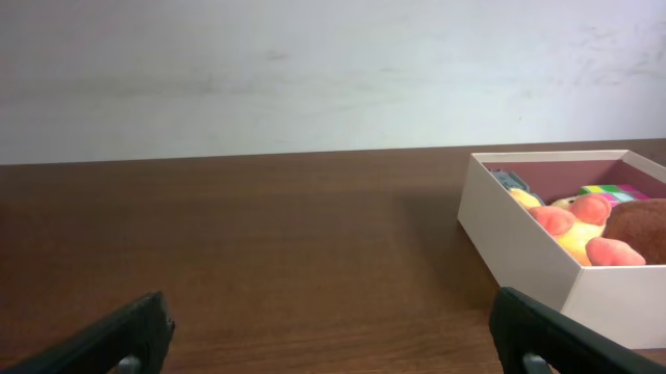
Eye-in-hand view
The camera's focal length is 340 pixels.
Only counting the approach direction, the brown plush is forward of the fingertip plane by 18.4 cm.
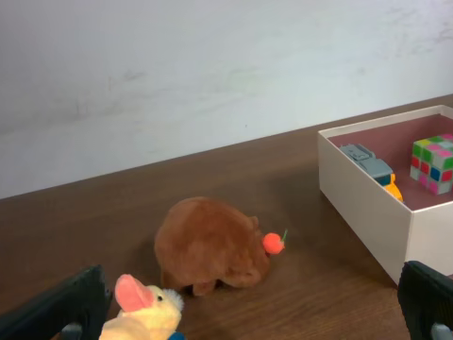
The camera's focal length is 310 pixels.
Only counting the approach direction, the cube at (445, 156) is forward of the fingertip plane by 27.7 cm.
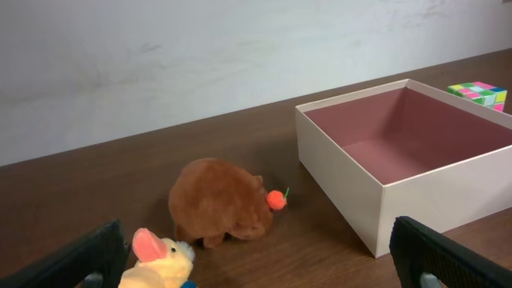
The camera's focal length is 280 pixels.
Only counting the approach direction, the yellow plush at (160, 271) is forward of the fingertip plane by 9.1 cm.
